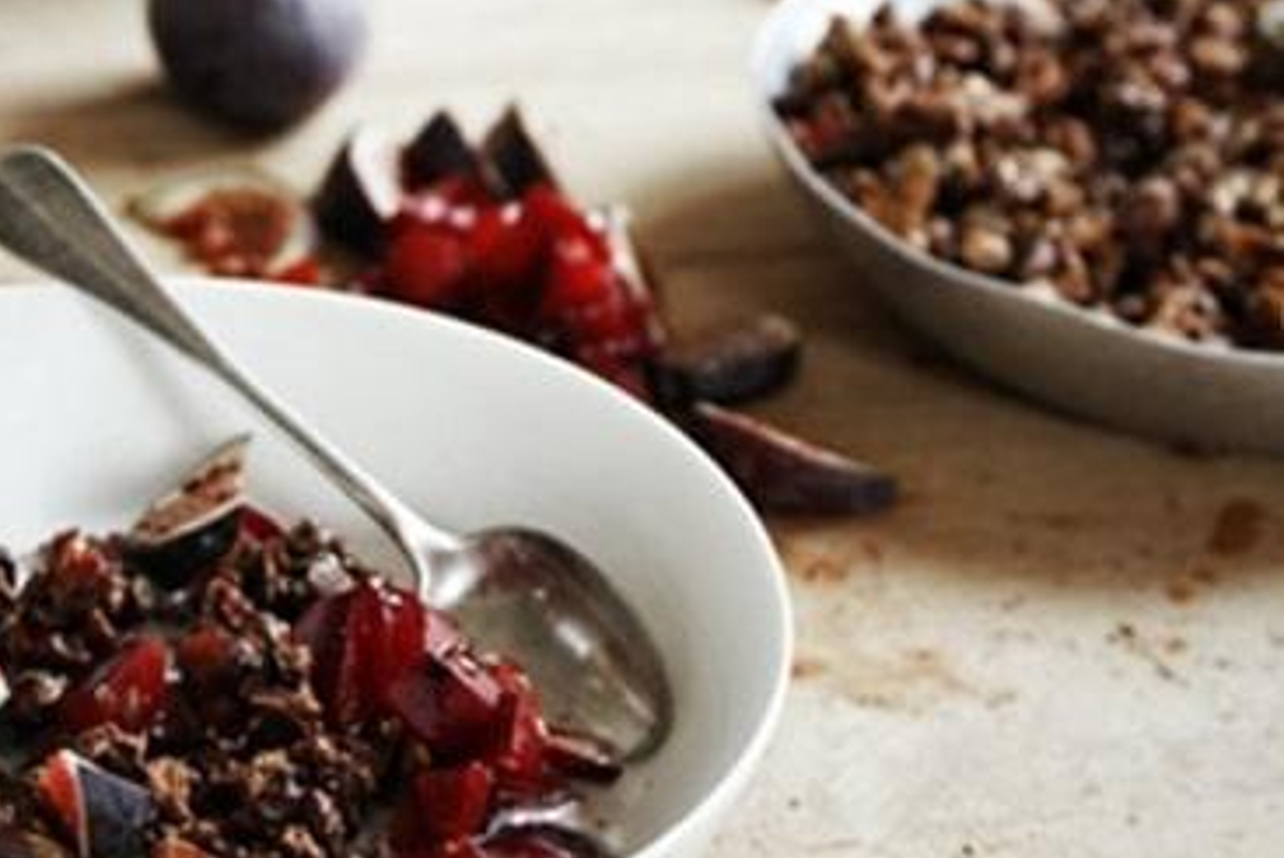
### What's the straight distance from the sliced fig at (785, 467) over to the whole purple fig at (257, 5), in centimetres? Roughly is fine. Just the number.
17

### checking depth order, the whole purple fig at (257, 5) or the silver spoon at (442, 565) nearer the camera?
silver spoon

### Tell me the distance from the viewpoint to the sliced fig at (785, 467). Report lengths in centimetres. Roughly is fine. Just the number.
108

